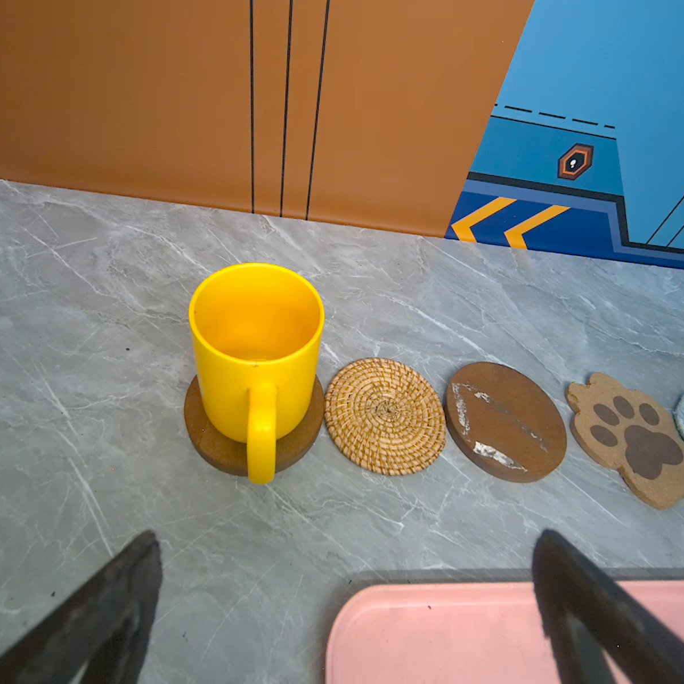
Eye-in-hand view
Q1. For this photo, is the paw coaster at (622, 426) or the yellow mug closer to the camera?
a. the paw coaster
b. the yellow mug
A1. b

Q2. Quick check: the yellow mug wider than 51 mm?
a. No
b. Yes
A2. b

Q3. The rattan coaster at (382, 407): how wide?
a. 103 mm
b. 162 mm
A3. a

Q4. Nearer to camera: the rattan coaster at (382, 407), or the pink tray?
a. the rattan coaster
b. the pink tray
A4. b

